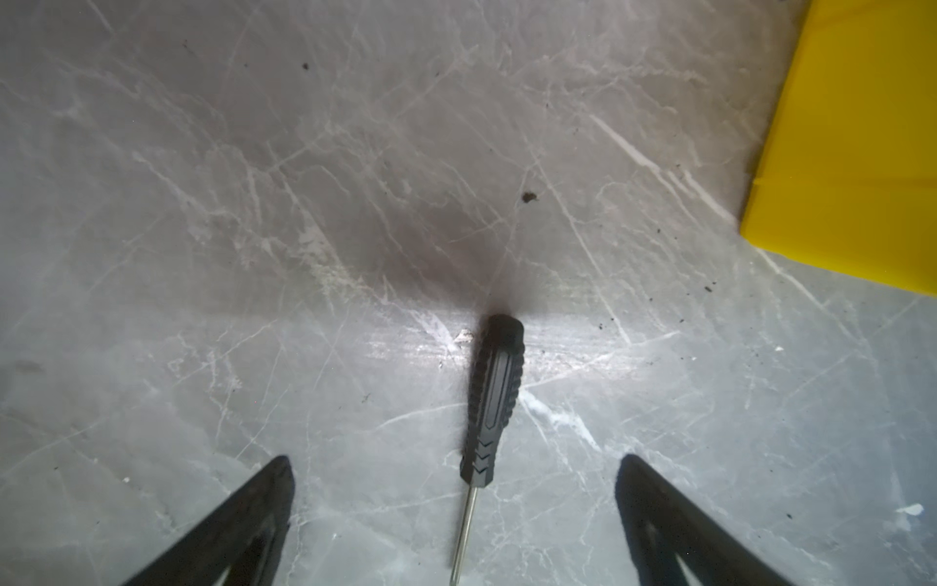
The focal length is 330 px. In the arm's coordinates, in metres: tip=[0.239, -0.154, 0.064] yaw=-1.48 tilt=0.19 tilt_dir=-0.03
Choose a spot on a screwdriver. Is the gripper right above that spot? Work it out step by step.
Screwdriver: pixel (499, 365)
Where the gripper would land: (459, 374)
Offset right in the picture ≈ 0.015 m
Offset up in the picture ≈ 0.013 m
Picture right, in the arm's axes = (cos(yaw), sin(yaw)) = (cos(-1.48), sin(-1.48)) = (0.091, -0.996)
Picture up, in the arm's axes = (-sin(yaw), cos(yaw)) = (0.996, 0.091)
Move = offset right · picture right + offset up · picture up = 0.015 · (0.091, -0.996) + 0.013 · (0.996, 0.091) = (0.014, -0.014) m
Target = tip + move = (0.239, -0.154) + (0.014, -0.014) = (0.253, -0.168) m
Length of the move = √(0.014² + (-0.014)²) = 0.01980 m
Lined up (within 0.02 m)? 0.01980 < 0.02, so yes
